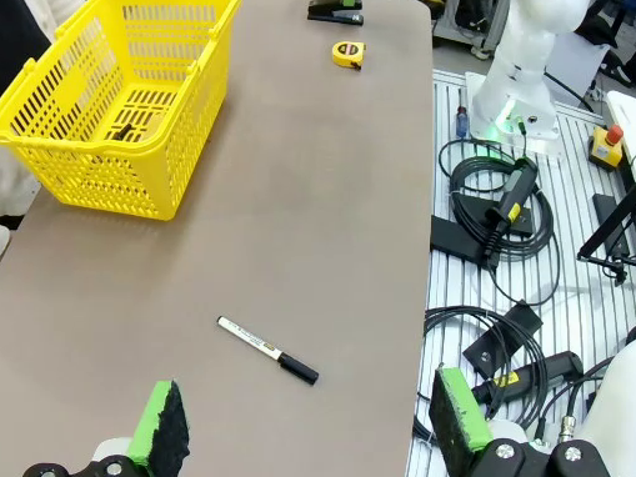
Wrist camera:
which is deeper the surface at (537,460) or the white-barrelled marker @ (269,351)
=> The white-barrelled marker @ (269,351)
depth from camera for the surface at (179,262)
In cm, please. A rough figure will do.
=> 57 cm
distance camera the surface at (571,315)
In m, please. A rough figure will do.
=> 0.72 m
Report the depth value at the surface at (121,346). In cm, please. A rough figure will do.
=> 50 cm
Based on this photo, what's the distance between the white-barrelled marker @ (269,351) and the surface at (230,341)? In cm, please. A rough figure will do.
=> 5 cm
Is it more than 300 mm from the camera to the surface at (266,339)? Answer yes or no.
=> Yes
